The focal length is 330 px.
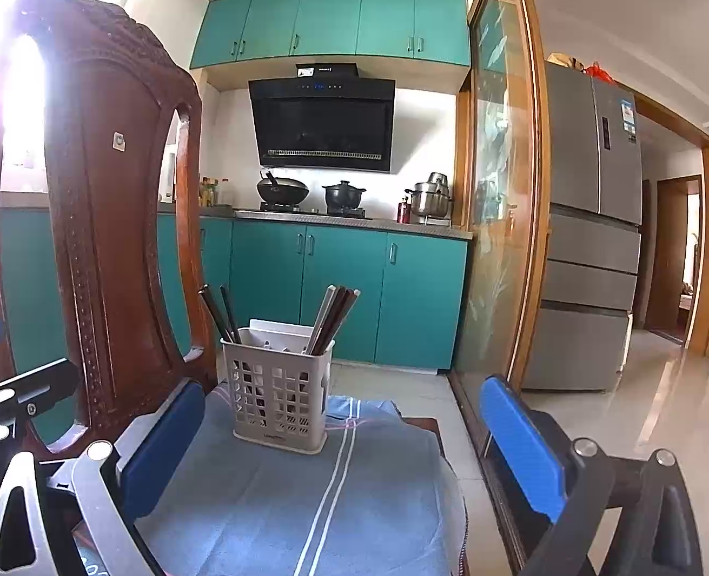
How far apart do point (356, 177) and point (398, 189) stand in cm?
29.5

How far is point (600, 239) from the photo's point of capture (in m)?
1.424

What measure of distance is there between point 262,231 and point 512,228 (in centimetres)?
126.7

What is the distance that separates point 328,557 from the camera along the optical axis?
24.8 cm

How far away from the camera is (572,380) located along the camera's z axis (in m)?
1.555

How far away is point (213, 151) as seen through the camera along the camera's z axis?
7.186 feet

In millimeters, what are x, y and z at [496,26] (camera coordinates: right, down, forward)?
(702, -1265, 1131)

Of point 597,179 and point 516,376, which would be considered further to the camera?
point 597,179

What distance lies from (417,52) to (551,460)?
2.127 m

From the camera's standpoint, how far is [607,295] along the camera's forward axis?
1460 mm

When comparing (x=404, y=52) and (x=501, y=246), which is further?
(x=404, y=52)

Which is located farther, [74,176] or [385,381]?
[385,381]

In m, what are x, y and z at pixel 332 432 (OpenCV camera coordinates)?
(-0.032, 0.224, 0.482)

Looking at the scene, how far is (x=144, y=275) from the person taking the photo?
1.268 feet

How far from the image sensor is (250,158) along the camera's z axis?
7.145 feet

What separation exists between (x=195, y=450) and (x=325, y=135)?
2.002m

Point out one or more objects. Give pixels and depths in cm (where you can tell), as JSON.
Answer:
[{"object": "tiled floor", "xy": [674, 421]}, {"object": "grey fridge", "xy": [593, 237], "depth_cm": 142.8}, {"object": "glass sliding door", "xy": [501, 237]}]

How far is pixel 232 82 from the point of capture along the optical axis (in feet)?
6.545
